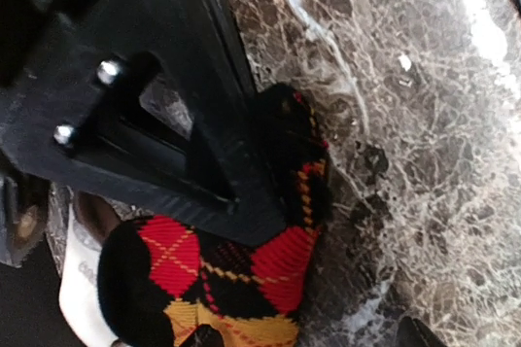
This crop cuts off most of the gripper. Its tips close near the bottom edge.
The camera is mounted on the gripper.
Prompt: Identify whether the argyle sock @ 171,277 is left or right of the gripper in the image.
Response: Left

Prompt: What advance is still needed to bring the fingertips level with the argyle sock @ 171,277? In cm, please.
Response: 3.5 cm

